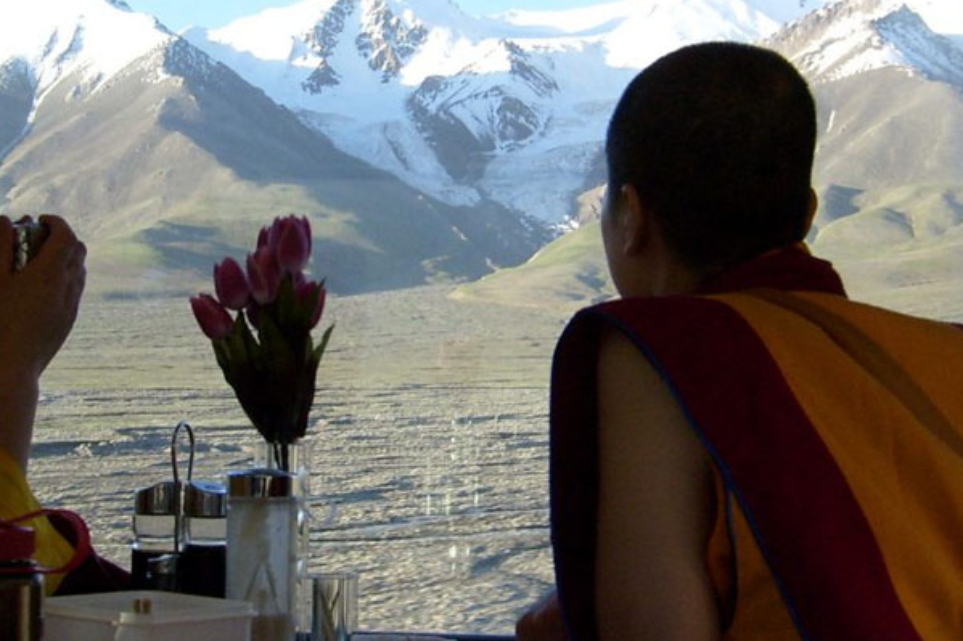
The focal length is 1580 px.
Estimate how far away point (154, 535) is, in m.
1.809
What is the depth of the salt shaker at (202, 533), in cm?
175.1
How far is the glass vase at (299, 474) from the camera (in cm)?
173.7
